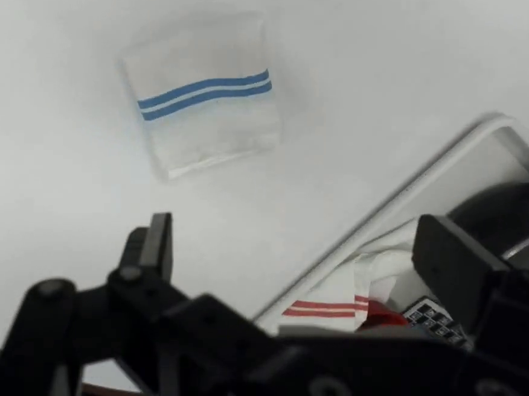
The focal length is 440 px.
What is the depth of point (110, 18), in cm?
45.3
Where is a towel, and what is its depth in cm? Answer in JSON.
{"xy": [198, 69], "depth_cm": 49.5}
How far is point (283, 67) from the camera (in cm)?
50.6
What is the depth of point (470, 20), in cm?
50.1
